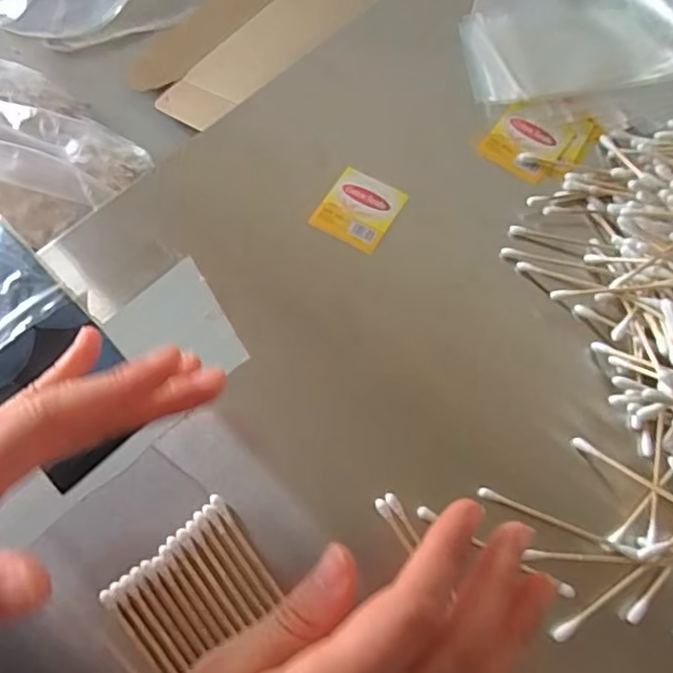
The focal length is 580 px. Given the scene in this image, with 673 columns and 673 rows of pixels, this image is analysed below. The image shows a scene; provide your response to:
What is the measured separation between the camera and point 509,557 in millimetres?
202

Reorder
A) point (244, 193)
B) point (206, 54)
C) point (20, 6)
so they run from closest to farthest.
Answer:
point (244, 193)
point (20, 6)
point (206, 54)

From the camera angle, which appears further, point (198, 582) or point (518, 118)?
point (518, 118)

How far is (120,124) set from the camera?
3.041 feet

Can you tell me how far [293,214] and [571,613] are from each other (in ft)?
0.835

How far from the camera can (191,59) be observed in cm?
100.5

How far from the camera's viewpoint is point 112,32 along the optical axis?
991 mm

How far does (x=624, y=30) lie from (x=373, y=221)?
0.674 feet

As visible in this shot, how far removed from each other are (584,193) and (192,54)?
0.888m

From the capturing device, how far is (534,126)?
33.2cm

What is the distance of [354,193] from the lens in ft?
1.057

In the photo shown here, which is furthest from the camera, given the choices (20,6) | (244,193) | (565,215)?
(20,6)

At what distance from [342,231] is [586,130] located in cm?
15.2

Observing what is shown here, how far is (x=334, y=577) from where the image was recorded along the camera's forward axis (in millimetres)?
191

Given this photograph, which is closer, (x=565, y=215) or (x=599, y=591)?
(x=599, y=591)

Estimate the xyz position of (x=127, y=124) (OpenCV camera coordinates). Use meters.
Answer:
(-0.332, -0.337, 0.926)

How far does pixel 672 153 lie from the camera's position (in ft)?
1.010

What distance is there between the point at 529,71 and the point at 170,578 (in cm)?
34.5

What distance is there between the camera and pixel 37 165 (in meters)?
0.728

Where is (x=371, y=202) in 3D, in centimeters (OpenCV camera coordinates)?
(1.9, -7.4, 32.1)

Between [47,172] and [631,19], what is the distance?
0.663 metres

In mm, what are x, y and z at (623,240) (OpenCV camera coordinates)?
(143, -48, 291)

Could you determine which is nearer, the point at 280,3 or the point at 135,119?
the point at 135,119
